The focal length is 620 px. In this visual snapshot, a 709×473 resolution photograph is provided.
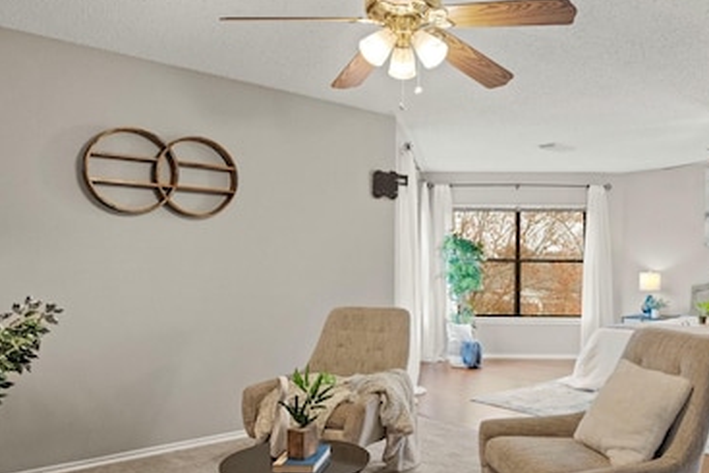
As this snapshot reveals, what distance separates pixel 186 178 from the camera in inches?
171

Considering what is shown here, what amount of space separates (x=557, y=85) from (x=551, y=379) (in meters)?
3.41

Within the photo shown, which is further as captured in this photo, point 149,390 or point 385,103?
point 385,103

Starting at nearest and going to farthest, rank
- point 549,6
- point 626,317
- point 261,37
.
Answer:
point 549,6, point 261,37, point 626,317

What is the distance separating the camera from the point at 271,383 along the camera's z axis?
3492 millimetres

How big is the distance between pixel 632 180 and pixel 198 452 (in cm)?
618

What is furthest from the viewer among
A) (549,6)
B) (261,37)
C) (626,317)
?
(626,317)

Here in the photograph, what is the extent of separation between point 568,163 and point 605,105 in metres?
2.73

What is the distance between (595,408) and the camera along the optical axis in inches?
100

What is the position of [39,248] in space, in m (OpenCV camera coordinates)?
(-1.73, 0.08, 3.86)

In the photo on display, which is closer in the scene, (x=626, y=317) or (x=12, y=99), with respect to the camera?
(x=12, y=99)

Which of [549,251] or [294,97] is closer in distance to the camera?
[294,97]

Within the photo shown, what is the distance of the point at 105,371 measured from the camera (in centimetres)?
400

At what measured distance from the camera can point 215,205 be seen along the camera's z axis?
444 centimetres

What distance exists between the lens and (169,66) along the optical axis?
429 centimetres

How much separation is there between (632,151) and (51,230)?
17.6ft

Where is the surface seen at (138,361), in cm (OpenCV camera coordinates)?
(-131, 79, 411)

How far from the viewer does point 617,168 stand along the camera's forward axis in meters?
7.47

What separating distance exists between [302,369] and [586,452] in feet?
8.28

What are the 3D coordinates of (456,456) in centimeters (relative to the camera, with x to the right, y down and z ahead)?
(65, 140, 383)

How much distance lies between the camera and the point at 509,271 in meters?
8.17

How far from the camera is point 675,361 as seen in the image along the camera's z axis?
236 cm

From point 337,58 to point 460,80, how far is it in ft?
2.87
